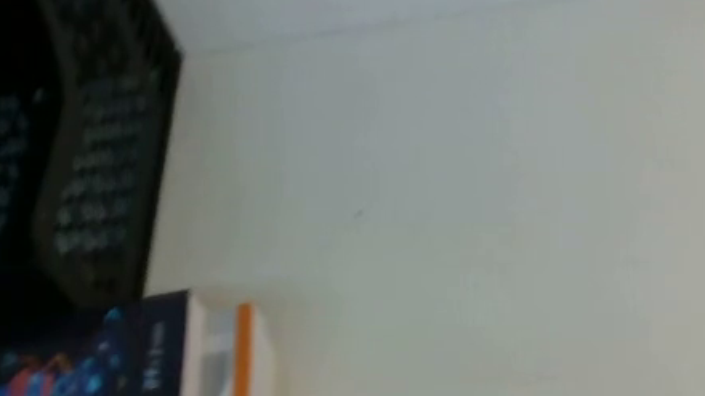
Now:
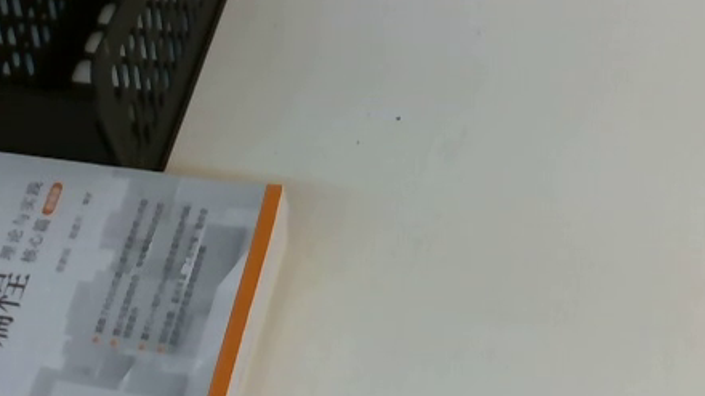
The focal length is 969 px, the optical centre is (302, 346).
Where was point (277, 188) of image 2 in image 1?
[248, 307]
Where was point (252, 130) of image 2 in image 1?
[217, 258]
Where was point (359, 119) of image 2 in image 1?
[319, 219]
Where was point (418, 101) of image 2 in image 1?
[373, 187]
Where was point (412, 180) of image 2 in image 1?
[385, 263]
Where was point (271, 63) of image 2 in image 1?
[222, 190]
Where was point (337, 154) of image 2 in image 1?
[305, 258]
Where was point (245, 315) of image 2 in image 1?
out of view
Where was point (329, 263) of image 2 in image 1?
[322, 366]
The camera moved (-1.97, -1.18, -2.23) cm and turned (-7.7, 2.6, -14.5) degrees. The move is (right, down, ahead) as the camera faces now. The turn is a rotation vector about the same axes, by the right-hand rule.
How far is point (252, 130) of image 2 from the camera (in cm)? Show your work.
Same point in image 1: (217, 258)
Lens distortion: small
With the camera's turn undone = (217, 258) rotated by (7.7, -2.6, 14.5) degrees = (213, 100)
Disparity in x = 213 - 252 = -39 px
Pixels from centre = 213 - 302 = -89 px
Depth = (focal length * move right - pixels from centre * move ahead) / disparity = (969 * (-1.97) - (-89) * (-2.23)) / (-39) = (-1908.93 - 198.47) / (-39) = -2107.4 / (-39) = 54.0 cm
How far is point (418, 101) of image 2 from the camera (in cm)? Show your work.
Same point in image 1: (373, 187)
Lens distortion: small
With the camera's turn undone = (373, 187) rotated by (7.7, -2.6, 14.5) degrees = (386, 70)
Disparity in x = 386 - 418 = -32 px
Pixels from centre = 386 - 302 = 84 px
Depth = (focal length * move right - pixels from centre * move ahead) / disparity = (969 * (-1.97) - 84 * (-2.23)) / (-32) = (-1908.93 - (-187.32)) / (-32) = -1721.61 / (-32) = 53.8 cm
